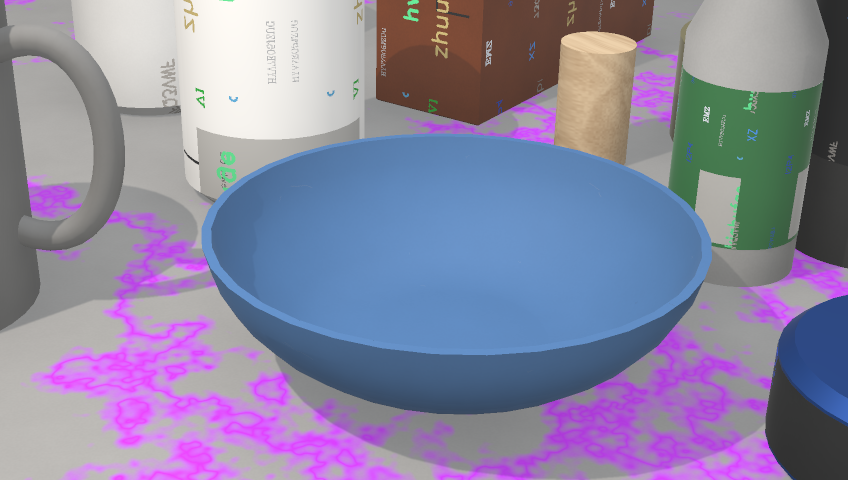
The scene depth at the cylinder located at (595, 93) is 54 cm.
Point (182, 43) has a depth from the camera of 49 cm.
The distance between the camera and point (393, 219) comes out to 46 cm.
The 3D distance between point (710, 408) and the cylinder located at (595, 93) comes to 19 cm.
